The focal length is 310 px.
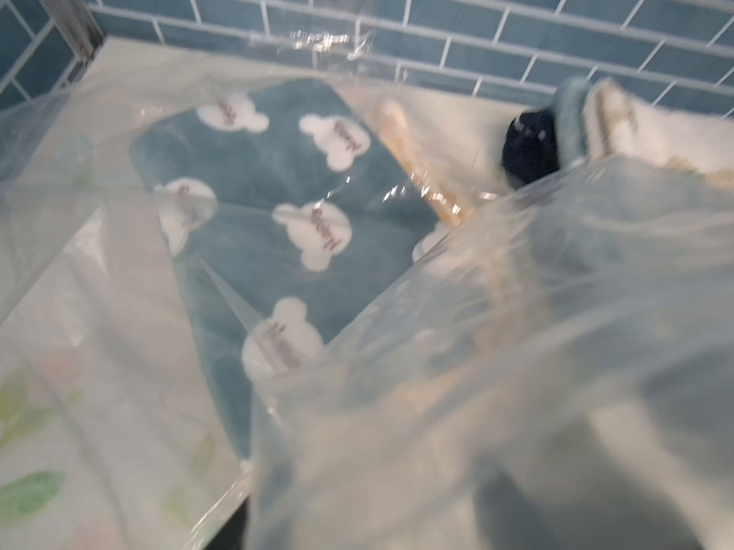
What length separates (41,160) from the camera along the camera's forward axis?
347 millimetres

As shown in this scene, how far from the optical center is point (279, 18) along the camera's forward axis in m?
0.422

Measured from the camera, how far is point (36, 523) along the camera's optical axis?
0.694 ft

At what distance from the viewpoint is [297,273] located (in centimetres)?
29.3

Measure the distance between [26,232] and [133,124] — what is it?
0.499ft

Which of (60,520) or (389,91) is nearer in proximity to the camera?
(60,520)

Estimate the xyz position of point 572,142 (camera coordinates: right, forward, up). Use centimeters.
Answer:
(19.0, 28.2, 11.4)

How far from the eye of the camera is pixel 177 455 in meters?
0.234

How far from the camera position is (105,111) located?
38.9 centimetres

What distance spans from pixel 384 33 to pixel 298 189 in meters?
0.262

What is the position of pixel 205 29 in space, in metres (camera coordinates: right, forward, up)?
(-0.214, 0.443, 0.306)

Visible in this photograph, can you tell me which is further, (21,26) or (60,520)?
(21,26)

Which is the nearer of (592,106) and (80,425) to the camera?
(80,425)

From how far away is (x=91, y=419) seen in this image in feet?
0.790

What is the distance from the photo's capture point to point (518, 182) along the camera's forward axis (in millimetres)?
353

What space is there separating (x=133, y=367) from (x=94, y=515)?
0.096 metres

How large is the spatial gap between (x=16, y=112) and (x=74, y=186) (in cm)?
14.7

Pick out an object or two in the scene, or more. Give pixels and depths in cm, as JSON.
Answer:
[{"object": "folded blue blanket", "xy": [276, 190], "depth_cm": 31.3}]
